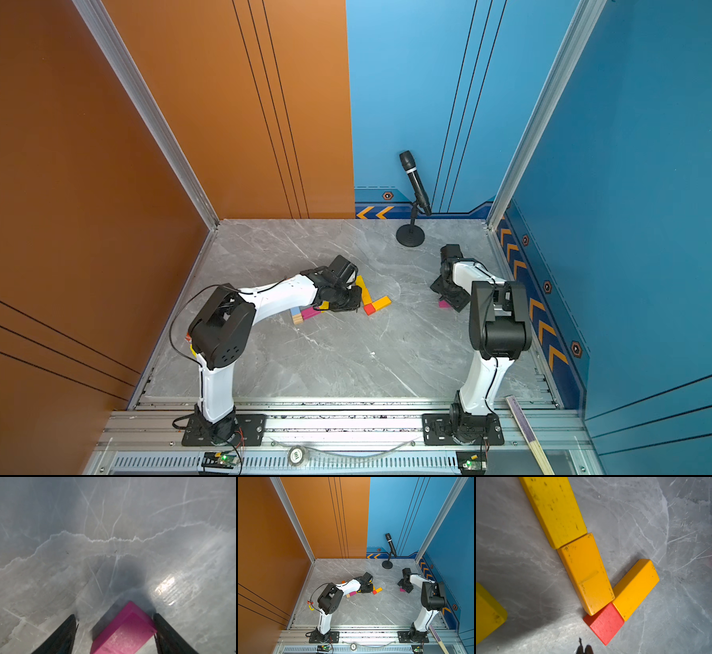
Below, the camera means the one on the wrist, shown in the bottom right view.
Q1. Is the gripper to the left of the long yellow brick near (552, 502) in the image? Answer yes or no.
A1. No.

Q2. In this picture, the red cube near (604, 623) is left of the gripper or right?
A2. Right.

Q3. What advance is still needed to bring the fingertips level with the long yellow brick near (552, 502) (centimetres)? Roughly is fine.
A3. 4 centimetres.

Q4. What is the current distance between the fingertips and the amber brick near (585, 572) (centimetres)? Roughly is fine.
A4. 6 centimetres.

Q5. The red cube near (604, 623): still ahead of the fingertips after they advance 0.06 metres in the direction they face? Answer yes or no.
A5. No.

